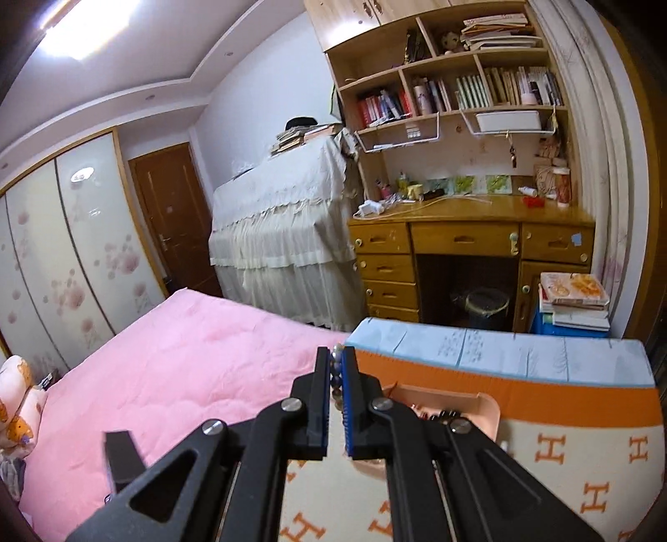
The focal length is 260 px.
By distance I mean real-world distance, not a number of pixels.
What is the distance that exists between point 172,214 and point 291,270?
2.20m

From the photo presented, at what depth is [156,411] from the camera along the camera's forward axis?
0.62 m

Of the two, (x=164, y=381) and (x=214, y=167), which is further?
(x=214, y=167)

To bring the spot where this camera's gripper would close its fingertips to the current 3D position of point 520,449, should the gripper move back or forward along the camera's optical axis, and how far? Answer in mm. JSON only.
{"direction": "forward", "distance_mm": 80}

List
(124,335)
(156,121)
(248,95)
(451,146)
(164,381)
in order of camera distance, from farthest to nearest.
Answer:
(156,121)
(248,95)
(124,335)
(451,146)
(164,381)

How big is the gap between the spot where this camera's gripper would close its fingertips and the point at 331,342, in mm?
633

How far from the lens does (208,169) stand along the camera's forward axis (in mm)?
2681

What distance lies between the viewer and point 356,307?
152.9 cm

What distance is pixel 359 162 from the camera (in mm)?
1309

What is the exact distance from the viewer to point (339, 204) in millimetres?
1370

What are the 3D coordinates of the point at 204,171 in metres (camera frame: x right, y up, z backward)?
(-1.683, 1.494, -2.753)

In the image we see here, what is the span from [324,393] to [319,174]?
4.602 ft

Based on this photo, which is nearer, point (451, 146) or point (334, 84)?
point (334, 84)

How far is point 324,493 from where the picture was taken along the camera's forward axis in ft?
0.82

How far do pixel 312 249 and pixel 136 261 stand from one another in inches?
74.36

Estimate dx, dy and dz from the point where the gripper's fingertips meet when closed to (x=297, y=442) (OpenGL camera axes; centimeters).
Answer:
(-1.2, -1.1, 6.2)

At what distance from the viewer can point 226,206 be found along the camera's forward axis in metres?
2.03

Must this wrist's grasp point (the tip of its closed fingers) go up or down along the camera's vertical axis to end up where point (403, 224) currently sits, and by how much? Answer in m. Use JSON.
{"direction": "up", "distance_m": 0.318}

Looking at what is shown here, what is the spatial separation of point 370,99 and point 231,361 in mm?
1511

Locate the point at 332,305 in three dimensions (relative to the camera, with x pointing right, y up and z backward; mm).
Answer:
(-9, -105, -1478)

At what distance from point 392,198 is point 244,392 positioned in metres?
1.22

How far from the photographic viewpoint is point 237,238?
6.022 ft

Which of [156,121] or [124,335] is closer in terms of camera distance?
[124,335]

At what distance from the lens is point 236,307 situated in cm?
114.4

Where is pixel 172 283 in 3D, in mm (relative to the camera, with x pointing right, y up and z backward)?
(-1853, 41, -2498)

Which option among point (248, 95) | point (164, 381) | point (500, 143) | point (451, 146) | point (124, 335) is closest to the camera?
point (164, 381)

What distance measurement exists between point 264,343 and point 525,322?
110.5 centimetres
